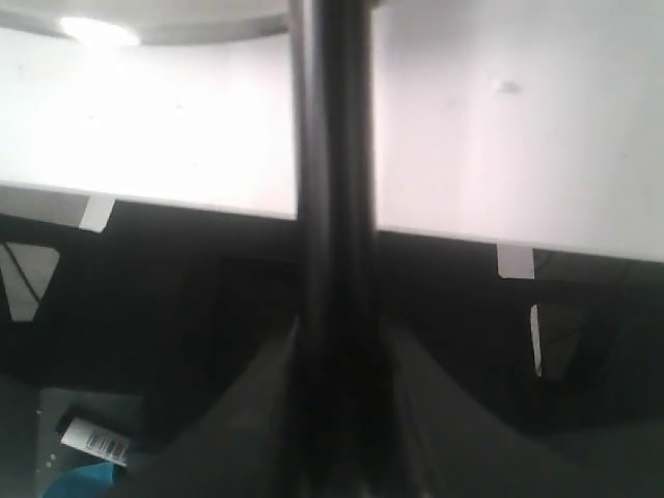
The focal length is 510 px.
Query: What depth would a depth sensor at the camera report for the spot at pixel (42, 136)? (Unit: mm)
Result: 122 millimetres.
Query: Let me check the distance from the spot at pixel (392, 156) to the spot at pixel (142, 334). (Unit: mm)
Result: 241 millimetres.
Query: quick check: the spot at pixel (516, 149) or the spot at pixel (627, 341) closer to cam?
Result: The spot at pixel (516, 149).
Query: The spot at pixel (527, 388) nearer to the lens than the spot at pixel (287, 353)? True or false?
Result: False.
Query: If I'm looking through this camera, how far away is the spot at pixel (142, 334)? (Unit: mm)
Result: 307 millimetres.
Query: How far apart are the spot at pixel (42, 136) and the spot at pixel (287, 353) in real space, point to point? (Unit: mm)
Result: 78 millimetres.
Query: Find out if the spot at pixel (392, 156) is farther than 60 millimetres from the camera
True or false?
Result: True.
Query: What's the spatial distance between the spot at pixel (627, 341) and the spot at pixel (527, 388)? (Unit: mm)
Result: 60 millimetres.
